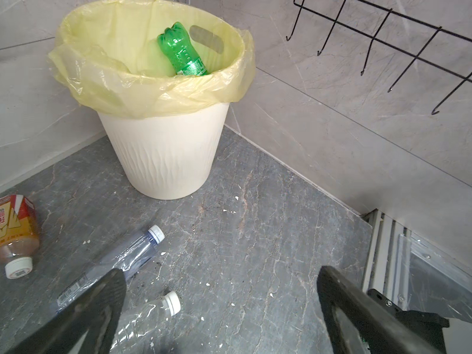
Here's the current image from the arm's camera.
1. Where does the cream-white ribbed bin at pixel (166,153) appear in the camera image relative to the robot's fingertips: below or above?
above
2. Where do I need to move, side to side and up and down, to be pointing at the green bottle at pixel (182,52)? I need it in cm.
left by 7.5 cm, up by 10.2 cm
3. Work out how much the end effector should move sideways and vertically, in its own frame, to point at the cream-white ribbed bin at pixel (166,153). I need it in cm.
left by 9.0 cm, down by 4.2 cm
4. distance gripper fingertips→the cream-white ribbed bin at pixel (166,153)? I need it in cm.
26.7 cm
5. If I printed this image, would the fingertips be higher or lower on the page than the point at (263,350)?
higher
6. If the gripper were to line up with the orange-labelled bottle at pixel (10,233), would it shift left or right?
left
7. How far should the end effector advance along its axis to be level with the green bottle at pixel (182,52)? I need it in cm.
39.4 cm
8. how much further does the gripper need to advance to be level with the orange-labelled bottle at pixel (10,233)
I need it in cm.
19.0 cm
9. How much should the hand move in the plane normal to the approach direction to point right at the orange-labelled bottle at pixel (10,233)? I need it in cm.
left by 34.7 cm, down by 15.1 cm
